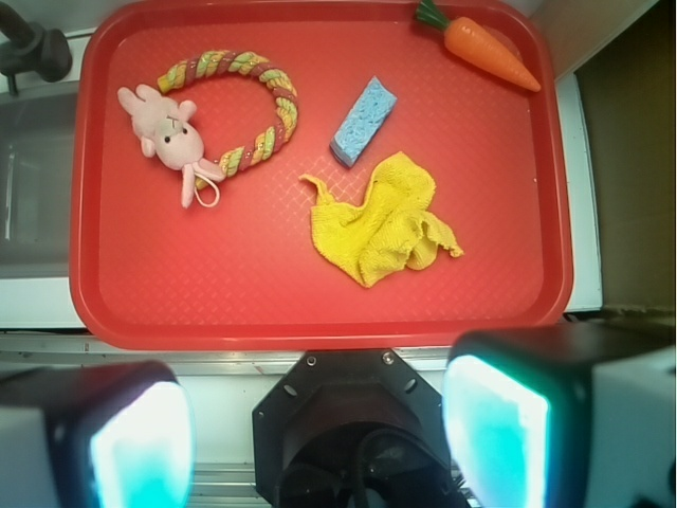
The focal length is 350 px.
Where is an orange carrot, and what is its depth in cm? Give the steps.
Position in the image: (481, 44)
Endpoints: (471, 62), (488, 32)
Size in pixels = √((488 − 471)² + (62 − 32)²) = 34 px
Physical size ≈ 2.9 cm
Distance from the camera = focal length × physical size / size in pixels = 350 × 2.9 / 34 = 29.9 cm
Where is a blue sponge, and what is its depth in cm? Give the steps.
Position in the image: (365, 119)
Endpoints: (337, 159), (385, 88)
Size in pixels = √((385 − 337)² + (159 − 88)²) = 86 px
Physical size ≈ 6.8 cm
Distance from the camera = focal length × physical size / size in pixels = 350 × 6.8 / 86 = 27.7 cm
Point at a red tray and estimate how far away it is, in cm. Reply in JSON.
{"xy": [318, 307], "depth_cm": 27.9}
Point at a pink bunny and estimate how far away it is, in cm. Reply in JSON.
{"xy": [170, 137], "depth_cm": 24.5}
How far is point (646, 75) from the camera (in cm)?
23.2
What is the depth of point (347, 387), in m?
0.253
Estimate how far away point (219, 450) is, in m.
0.272
